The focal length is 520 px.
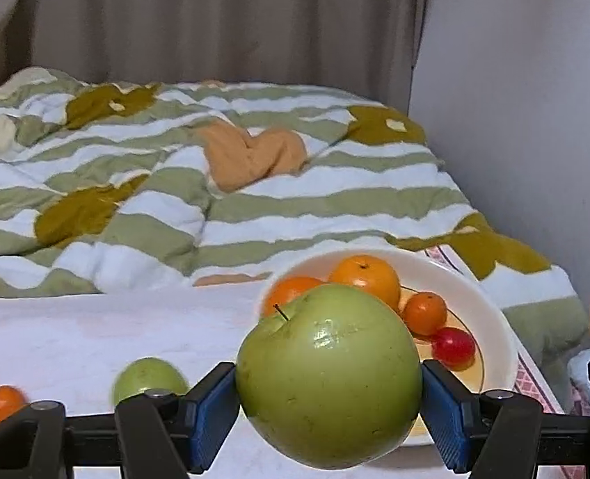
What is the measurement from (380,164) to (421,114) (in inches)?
18.42

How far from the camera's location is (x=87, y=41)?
130.3 centimetres

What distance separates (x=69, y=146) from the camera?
0.970 metres

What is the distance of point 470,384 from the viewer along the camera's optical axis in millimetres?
366

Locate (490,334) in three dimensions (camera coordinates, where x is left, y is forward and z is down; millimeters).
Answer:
(-155, 391, 75)

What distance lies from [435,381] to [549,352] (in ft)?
1.854

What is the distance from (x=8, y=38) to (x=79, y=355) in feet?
3.983

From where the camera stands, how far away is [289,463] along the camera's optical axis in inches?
12.25

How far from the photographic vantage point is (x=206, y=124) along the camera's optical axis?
3.412 feet

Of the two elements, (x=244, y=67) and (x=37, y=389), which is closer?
(x=37, y=389)

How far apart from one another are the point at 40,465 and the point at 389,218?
829 millimetres

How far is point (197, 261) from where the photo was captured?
2.490 ft

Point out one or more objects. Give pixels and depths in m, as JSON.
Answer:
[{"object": "green apple", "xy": [329, 373], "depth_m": 0.122}]

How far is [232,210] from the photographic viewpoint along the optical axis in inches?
34.76

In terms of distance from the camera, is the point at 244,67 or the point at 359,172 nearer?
the point at 359,172

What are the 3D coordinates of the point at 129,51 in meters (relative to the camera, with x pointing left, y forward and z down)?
(0.475, 1.364, -0.533)

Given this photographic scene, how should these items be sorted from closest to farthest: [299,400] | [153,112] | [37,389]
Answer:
[299,400] → [37,389] → [153,112]

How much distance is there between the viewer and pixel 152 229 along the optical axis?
732 mm
